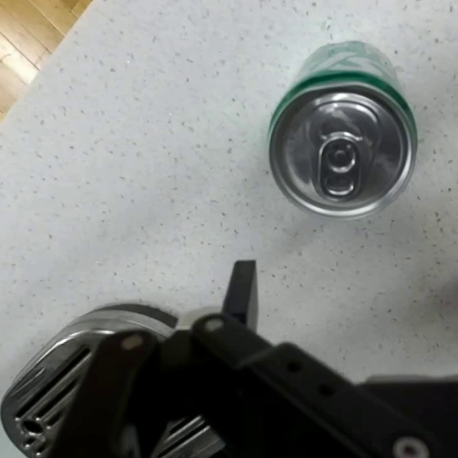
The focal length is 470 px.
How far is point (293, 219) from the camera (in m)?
0.294
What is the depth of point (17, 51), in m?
1.195
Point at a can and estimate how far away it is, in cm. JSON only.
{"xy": [343, 132], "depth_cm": 16.0}
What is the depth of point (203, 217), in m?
0.301
